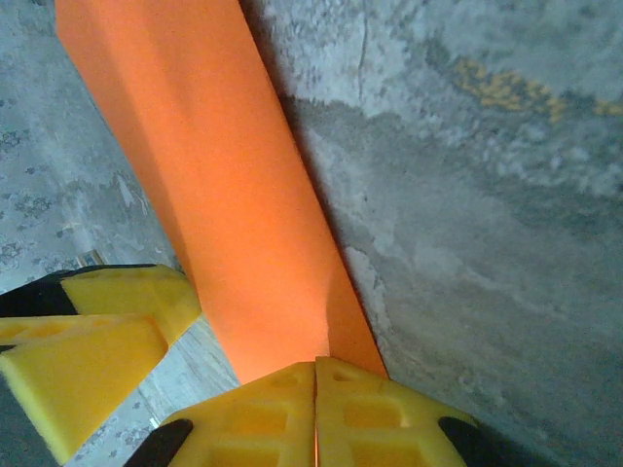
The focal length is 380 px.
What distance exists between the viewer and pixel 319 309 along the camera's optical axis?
85mm

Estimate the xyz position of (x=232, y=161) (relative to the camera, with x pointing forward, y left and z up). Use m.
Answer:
(0.089, 0.019, 0.017)

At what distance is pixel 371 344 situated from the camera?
3.01 inches

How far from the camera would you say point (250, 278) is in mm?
108

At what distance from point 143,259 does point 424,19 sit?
0.216 m

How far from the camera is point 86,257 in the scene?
0.406 m

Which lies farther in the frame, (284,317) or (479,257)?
(284,317)

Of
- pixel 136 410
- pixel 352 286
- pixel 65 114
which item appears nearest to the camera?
pixel 352 286

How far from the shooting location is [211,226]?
114 millimetres

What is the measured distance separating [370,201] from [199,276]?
0.099m

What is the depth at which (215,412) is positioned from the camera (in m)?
0.067

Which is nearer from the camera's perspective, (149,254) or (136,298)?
(136,298)

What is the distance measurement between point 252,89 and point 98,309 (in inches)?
5.21

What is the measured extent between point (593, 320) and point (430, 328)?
0.080ft

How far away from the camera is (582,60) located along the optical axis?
0.035m

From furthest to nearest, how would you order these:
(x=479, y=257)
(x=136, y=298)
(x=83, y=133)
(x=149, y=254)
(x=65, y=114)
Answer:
(x=65, y=114) > (x=83, y=133) > (x=149, y=254) > (x=136, y=298) > (x=479, y=257)

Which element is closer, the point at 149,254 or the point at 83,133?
the point at 149,254

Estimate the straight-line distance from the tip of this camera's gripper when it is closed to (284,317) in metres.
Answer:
0.017

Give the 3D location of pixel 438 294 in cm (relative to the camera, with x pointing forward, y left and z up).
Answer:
(5.9, -2.0, -0.9)

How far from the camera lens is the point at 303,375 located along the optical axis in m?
0.081

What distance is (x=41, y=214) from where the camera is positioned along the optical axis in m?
0.637

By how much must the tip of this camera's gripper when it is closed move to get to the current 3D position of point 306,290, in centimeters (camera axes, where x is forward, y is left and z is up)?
(-0.7, 0.3, 2.3)

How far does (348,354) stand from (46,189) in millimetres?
730

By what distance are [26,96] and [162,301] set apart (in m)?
0.367

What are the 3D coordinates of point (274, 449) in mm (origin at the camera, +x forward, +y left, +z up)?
(58, 6, -33)

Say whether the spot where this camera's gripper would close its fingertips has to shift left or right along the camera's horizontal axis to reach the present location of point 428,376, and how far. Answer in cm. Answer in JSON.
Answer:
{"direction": "right", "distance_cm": 2.0}

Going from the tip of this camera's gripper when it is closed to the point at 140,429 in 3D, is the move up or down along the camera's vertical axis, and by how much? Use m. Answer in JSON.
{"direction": "down", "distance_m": 0.336}
